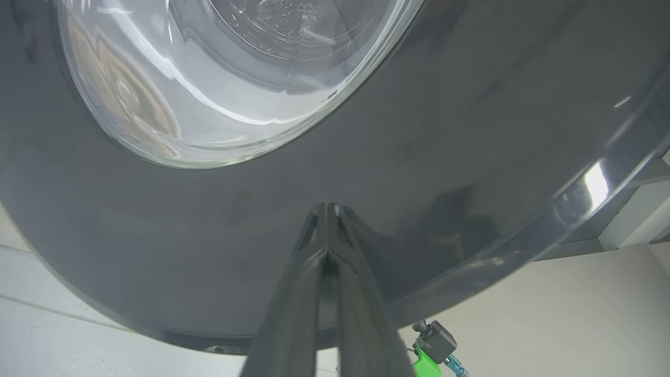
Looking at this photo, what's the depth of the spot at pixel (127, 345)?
0.474 m
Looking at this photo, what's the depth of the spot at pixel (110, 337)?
0.450 m
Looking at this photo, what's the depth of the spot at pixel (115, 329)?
0.464 m
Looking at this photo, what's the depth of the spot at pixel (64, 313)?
0.394 m
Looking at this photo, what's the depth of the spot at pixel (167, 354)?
0.545 m
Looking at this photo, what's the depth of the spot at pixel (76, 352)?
0.395 m
